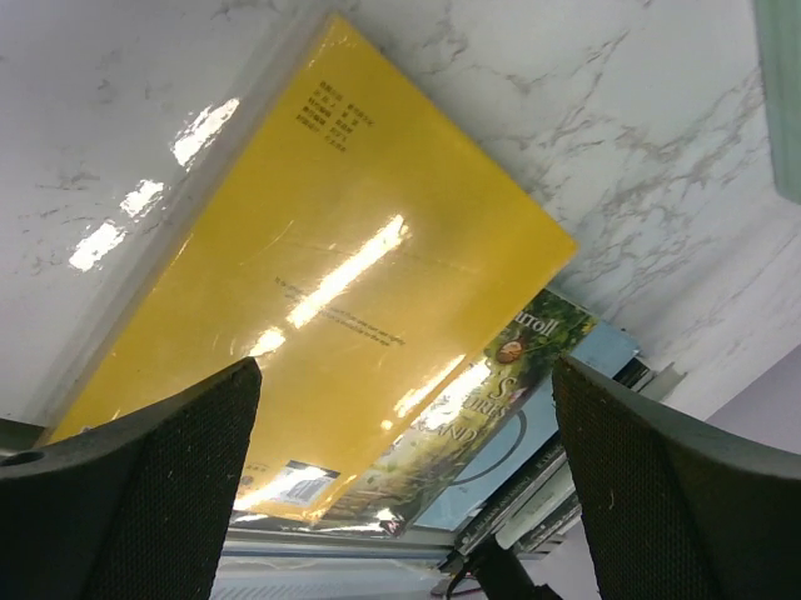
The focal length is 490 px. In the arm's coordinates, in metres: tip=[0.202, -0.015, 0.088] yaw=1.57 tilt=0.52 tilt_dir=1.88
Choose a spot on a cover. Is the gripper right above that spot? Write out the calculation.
Cover: pixel (363, 249)
Where the gripper would land: (330, 260)
Error right in the picture ≈ 0.014 m
Error up in the picture ≈ 0.001 m
Picture right, in the arm's axes = (cos(yaw), sin(yaw)) = (cos(1.57), sin(1.57)) = (0.001, 1.000)
Picture up, in the arm's axes = (-sin(yaw), cos(yaw)) = (-1.000, 0.001)
Move = error right × picture right + error up × picture up = 0.014 × (0.001, 1.000) + 0.001 × (-1.000, 0.001) = (-0.001, 0.014) m
Goal = tip + move = (0.202, -0.015) + (-0.001, 0.014) = (0.201, -0.001) m
Length of the move = √((-0.001)² + 0.014²) = 0.014 m
Lined up (within 0.02 m)? 0.014 < 0.02, so yes
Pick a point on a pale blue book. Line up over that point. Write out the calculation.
Pale blue book: pixel (607, 349)
Where the gripper would land: (330, 260)
Error right in the picture ≈ 0.179 m
Error up in the picture ≈ -0.131 m
Picture right, in the arm's axes = (cos(yaw), sin(yaw)) = (cos(1.57), sin(1.57)) = (0.001, 1.000)
Picture up, in the arm's axes = (-sin(yaw), cos(yaw)) = (-1.000, 0.001)
Move = error right × picture right + error up × picture up = 0.179 × (0.001, 1.000) + (-0.131) × (-1.000, 0.001) = (0.131, 0.179) m
Goal = tip + move = (0.202, -0.015) + (0.131, 0.179) = (0.333, 0.164) m
Length of the move = √(0.131² + 0.179²) = 0.222 m
Lined up before moving (within 0.02 m)? 0.222 ≥ 0.02, so no
